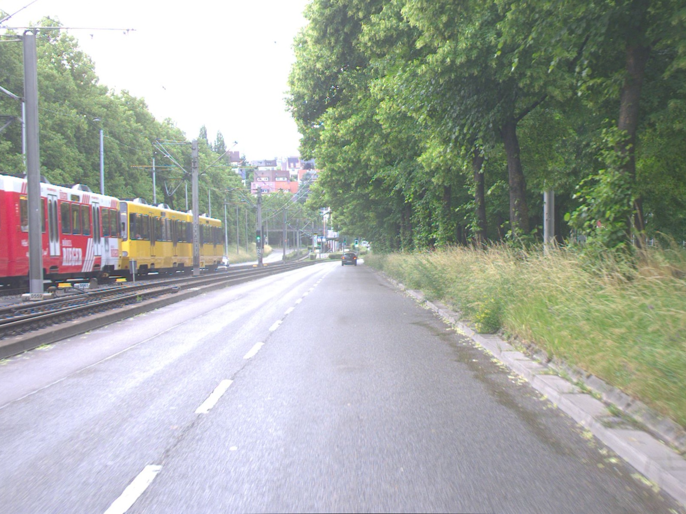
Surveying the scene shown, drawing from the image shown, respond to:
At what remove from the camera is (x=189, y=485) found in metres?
9.14

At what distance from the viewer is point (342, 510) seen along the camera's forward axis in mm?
8220

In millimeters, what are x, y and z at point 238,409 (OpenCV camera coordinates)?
(-934, 1352, 13134)

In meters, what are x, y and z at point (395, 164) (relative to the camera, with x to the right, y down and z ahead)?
(2.49, -4.30, 68.79)

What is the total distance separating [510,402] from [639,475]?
400 cm

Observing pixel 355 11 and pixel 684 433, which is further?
pixel 355 11

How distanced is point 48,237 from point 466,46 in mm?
18248

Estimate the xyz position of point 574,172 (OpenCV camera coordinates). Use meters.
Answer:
(7.59, -2.75, 48.03)

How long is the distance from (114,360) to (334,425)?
273 inches

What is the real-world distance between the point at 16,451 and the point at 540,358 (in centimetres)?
816

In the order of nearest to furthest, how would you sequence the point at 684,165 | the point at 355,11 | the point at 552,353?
the point at 552,353
the point at 355,11
the point at 684,165

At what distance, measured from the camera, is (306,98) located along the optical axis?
3912 centimetres

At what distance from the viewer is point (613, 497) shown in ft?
28.7

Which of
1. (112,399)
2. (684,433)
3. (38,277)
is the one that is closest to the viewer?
(684,433)

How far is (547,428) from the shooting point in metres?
11.8

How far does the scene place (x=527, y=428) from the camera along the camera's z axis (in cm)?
1168

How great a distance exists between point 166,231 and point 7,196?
2659cm

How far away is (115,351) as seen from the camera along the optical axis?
65.0ft

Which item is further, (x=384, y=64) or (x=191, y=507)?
(x=384, y=64)

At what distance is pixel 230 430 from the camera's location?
11.6m

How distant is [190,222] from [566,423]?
67.4 metres

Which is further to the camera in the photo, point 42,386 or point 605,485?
point 42,386

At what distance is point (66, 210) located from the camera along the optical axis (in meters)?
49.0
